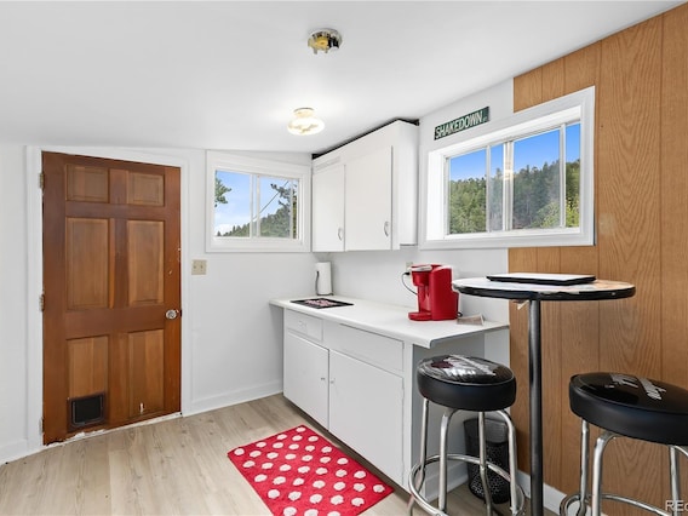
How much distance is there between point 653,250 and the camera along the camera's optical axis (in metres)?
1.43

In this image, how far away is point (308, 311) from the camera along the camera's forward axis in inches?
102

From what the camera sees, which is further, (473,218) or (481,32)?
(473,218)

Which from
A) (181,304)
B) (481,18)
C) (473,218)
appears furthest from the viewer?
(181,304)

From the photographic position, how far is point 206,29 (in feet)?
4.54

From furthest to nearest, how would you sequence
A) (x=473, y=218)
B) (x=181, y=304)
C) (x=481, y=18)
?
1. (x=181, y=304)
2. (x=473, y=218)
3. (x=481, y=18)

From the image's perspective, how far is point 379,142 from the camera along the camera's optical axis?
99.7 inches

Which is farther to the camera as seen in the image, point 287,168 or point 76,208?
point 287,168

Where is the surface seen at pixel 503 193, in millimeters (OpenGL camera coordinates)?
(939, 381, -2139)

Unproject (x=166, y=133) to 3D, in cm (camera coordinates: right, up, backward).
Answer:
(-117, 82, -248)

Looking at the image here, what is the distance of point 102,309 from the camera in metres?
2.59

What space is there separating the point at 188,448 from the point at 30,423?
100 cm

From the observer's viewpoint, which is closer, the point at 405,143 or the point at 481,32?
the point at 481,32

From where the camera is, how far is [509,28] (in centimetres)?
144

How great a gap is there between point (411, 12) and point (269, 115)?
118 centimetres

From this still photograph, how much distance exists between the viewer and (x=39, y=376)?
2.43 meters

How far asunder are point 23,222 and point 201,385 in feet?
5.34

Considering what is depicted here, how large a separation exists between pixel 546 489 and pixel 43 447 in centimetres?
300

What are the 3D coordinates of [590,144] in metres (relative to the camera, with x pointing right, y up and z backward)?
(1.11, 0.51, -1.62)

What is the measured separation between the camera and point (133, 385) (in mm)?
2709

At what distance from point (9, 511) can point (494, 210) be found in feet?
9.78

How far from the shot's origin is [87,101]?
1.89 metres

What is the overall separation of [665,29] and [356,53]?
1207 millimetres
